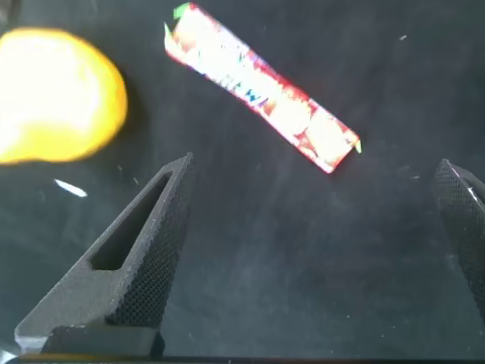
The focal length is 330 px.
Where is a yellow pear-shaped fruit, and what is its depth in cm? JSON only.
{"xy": [42, 96], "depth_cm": 16.4}
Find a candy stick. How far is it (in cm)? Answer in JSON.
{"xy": [261, 88], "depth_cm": 19.2}
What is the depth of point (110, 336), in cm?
6.5
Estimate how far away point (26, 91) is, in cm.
16.2
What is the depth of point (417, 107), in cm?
20.5
